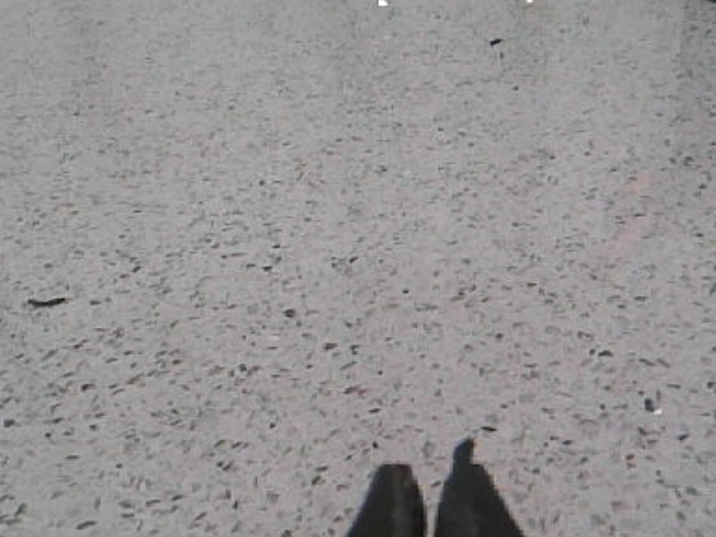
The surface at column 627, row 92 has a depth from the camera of 11.8 in.
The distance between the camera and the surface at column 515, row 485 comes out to 6.7 in.
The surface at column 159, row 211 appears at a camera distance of 10.9 in.
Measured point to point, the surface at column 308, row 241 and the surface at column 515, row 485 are 4.0 in apart.
